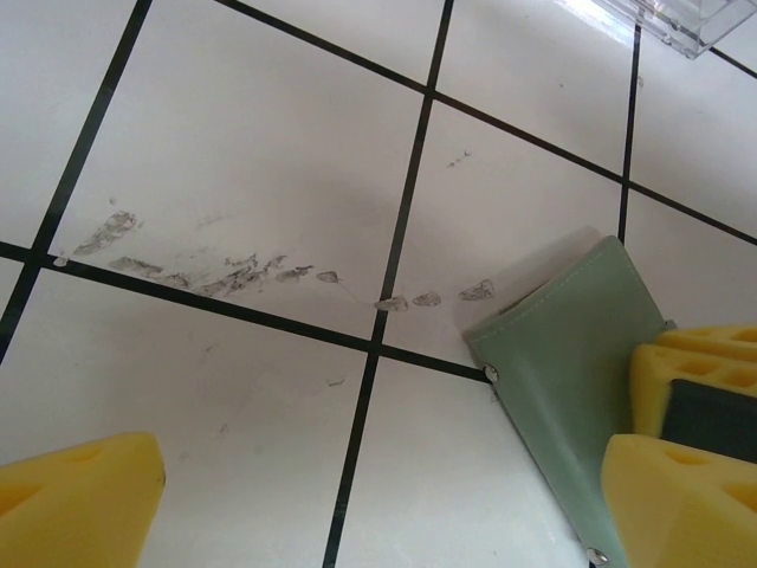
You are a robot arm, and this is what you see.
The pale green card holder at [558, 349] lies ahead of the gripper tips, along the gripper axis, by 6.3cm.
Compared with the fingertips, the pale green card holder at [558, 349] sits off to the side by 6.0cm right.
